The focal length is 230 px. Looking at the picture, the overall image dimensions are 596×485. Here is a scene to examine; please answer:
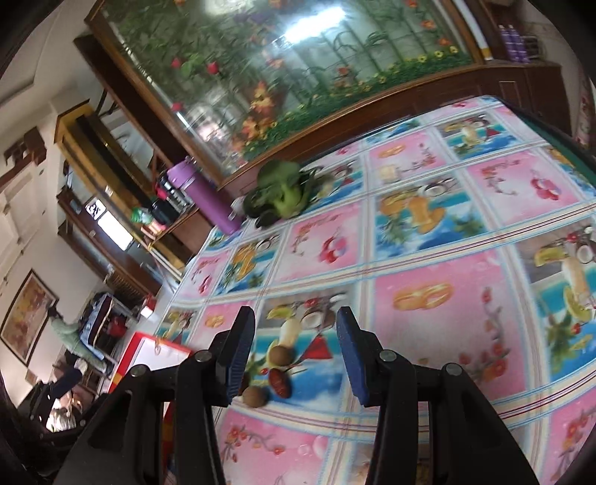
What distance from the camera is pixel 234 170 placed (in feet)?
4.680

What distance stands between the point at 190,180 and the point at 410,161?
0.451 metres

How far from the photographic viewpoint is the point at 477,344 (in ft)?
0.379

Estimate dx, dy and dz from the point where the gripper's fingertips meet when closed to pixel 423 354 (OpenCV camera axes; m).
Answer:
(0.094, 0.039, 0.010)

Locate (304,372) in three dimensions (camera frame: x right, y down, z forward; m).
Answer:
(0.008, 0.109, 0.189)

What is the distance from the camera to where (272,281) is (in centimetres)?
31.5

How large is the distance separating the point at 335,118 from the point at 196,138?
0.926 meters

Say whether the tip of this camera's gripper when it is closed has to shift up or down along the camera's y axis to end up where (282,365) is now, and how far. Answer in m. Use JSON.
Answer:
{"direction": "down", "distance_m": 0.070}

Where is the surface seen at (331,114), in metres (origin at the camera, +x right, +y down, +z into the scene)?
(0.191, -0.725, 1.048)

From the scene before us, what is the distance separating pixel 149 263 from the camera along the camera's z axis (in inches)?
147.22

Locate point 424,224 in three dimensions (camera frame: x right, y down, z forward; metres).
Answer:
(0.141, -0.030, 0.221)

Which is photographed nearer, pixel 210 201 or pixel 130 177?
pixel 210 201

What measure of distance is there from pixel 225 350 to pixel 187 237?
1.804m

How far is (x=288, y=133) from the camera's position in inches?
46.39

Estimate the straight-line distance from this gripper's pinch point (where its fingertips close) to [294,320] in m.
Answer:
0.118

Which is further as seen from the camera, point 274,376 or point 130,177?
point 130,177

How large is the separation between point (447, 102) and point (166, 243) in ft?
8.015

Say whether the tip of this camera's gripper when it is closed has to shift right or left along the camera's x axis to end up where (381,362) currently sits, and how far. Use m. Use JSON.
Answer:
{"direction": "right", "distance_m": 0.031}

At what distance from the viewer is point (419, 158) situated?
0.307 meters

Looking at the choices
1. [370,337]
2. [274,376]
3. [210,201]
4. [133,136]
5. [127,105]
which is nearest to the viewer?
[370,337]

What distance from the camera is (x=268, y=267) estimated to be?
346 millimetres

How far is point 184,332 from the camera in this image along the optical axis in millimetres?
364

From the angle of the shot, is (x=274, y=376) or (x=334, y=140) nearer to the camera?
(x=274, y=376)

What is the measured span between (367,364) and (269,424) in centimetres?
15.2

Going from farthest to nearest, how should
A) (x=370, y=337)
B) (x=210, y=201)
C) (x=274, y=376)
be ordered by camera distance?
1. (x=210, y=201)
2. (x=274, y=376)
3. (x=370, y=337)

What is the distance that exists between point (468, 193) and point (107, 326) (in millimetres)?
4719

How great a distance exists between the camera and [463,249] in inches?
6.78
